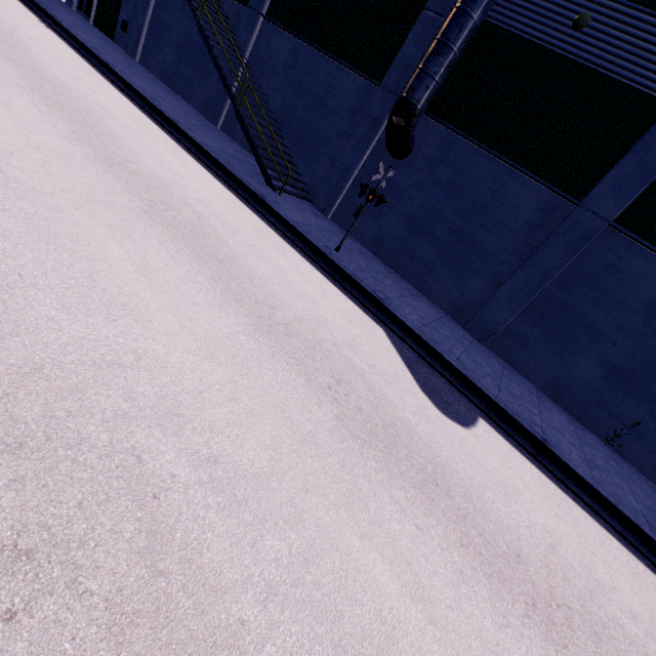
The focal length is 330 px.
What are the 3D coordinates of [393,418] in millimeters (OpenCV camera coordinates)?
(1012, 1411, 5102)

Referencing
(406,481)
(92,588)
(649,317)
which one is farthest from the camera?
(649,317)

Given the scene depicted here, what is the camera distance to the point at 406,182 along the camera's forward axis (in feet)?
40.2

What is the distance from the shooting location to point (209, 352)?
157 inches

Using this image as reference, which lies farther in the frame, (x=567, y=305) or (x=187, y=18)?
(x=187, y=18)

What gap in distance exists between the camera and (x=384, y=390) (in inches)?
223

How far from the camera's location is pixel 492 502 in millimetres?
4832

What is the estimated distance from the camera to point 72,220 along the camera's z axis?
4477 millimetres

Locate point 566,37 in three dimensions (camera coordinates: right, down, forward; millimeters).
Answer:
(6902, -8416, 9500)

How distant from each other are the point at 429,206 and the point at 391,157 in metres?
2.48

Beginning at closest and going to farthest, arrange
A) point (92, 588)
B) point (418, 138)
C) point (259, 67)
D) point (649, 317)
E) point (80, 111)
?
point (92, 588), point (80, 111), point (649, 317), point (418, 138), point (259, 67)

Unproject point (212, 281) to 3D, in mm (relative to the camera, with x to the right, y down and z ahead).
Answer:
(-1859, -752, 5289)

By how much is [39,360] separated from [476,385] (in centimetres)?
780

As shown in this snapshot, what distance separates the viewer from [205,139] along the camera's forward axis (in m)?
12.4

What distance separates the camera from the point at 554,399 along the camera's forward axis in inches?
424

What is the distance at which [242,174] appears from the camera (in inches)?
444

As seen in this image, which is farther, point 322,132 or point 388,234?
point 322,132

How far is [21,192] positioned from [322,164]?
37.7 feet

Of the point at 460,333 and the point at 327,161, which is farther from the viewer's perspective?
the point at 327,161

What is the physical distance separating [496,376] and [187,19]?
867 inches

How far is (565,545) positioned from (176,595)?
5690 mm

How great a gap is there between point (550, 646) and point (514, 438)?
4.17m

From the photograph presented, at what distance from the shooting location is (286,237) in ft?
30.9
